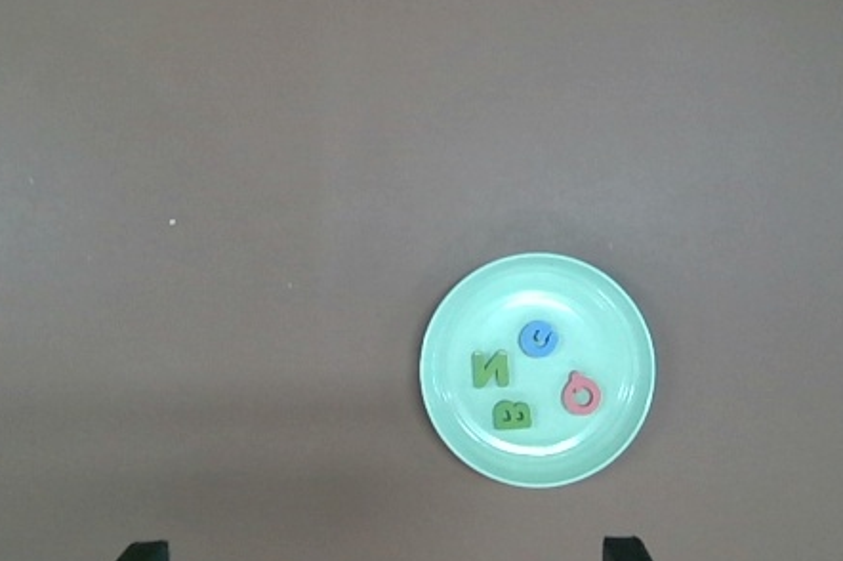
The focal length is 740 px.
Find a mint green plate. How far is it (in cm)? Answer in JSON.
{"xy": [538, 357], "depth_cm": 64.4}
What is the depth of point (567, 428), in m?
0.642
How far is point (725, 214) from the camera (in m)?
0.645
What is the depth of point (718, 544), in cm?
64.5
